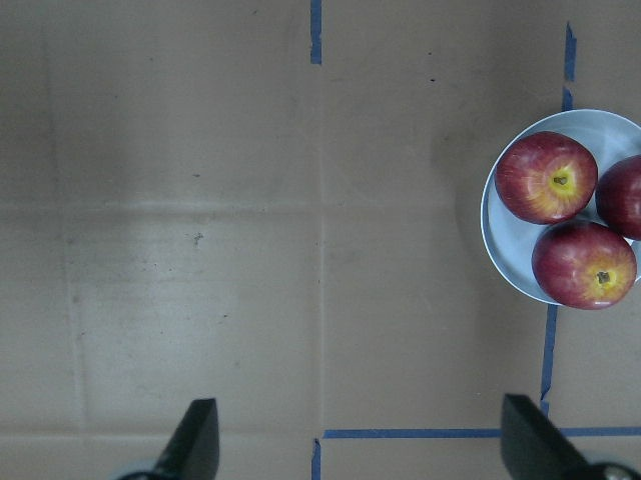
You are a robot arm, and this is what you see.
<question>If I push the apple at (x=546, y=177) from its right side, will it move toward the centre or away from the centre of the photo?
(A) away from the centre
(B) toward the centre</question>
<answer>B</answer>
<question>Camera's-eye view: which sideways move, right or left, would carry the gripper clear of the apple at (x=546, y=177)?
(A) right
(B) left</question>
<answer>B</answer>
